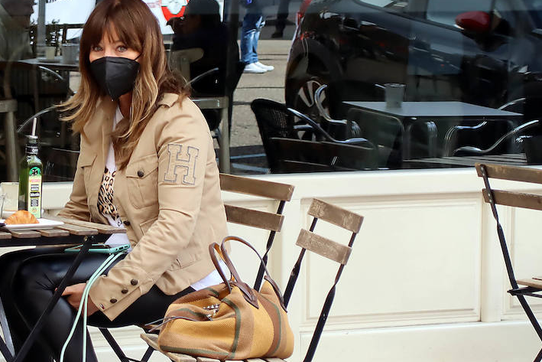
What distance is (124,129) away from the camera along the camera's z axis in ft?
24.8

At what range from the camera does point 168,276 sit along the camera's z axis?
24.0 ft

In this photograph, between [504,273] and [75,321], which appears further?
[504,273]

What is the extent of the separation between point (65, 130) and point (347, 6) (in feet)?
4.87

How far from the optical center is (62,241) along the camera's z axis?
693 cm

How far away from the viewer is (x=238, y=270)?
364 inches

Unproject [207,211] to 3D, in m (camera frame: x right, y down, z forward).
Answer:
(-0.20, 0.10, 7.49)

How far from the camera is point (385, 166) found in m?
10.0

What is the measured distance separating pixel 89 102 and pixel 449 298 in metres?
2.54

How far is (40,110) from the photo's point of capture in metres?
9.41

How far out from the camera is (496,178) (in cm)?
953

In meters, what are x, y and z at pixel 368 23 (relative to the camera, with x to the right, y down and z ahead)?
(0.42, -0.68, 10.25)

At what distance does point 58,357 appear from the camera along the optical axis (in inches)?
286

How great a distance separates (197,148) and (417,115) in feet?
10.0

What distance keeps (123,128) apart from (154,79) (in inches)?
8.1

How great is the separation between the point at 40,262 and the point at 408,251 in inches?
104

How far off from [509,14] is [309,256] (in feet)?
5.85

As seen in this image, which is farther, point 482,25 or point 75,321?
point 482,25

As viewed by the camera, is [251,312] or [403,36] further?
[403,36]

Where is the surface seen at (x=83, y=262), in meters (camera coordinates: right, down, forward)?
(-0.59, 0.26, 7.41)

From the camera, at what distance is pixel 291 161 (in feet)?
32.0
